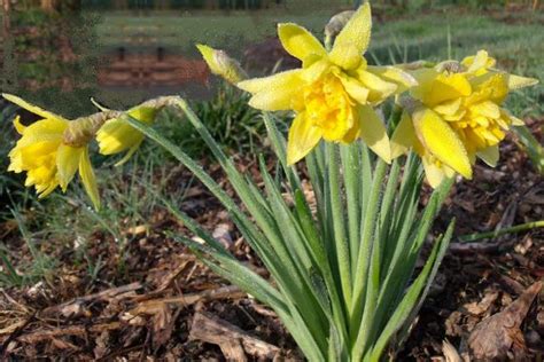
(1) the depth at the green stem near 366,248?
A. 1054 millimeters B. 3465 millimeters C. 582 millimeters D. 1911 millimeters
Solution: C
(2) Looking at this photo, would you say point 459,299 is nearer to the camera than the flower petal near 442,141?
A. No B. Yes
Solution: A
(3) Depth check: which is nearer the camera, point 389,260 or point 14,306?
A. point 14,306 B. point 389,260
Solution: B
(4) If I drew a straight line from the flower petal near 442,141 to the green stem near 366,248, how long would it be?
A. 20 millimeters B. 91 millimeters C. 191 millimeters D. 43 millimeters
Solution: B
